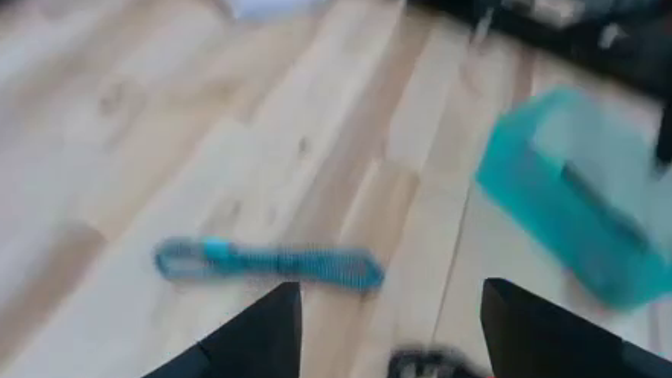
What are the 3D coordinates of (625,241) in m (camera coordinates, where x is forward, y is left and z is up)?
(0.354, -0.212, -0.039)

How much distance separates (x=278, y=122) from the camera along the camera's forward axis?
17.17 inches

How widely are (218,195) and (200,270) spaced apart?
0.07 meters

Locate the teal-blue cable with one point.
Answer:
(265, 261)

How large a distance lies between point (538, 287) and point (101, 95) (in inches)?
15.15

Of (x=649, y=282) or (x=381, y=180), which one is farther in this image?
(x=381, y=180)

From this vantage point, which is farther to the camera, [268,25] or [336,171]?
[268,25]

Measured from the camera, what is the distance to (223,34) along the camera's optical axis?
50.2 centimetres

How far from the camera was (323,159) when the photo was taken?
1.381ft

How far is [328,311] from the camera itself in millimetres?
328

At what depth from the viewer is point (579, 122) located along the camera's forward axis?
46.4cm

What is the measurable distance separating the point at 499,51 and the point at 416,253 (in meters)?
0.35

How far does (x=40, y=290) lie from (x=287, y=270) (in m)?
0.15

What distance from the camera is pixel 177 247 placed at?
1.088 ft

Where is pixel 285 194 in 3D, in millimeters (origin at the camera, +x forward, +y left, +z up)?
(386, 39, -5)

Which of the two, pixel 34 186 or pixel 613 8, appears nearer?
pixel 34 186

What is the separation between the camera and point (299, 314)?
0.308 feet

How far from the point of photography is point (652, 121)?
0.59 metres
